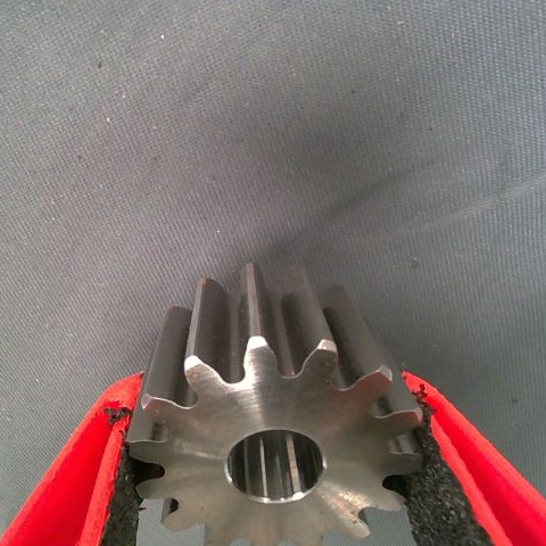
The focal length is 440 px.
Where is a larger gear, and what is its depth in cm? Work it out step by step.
Pixel: (276, 418)
Opposite edges: (139, 404), (416, 404)
Apparent size = 416 - 139 = 277 px
True size ~ 4.4 cm
Distance = focal length * true size / apparent size = 440 * 4.4 / 277 = 7.0 cm
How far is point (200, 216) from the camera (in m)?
0.121
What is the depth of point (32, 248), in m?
0.125
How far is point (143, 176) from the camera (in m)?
0.117
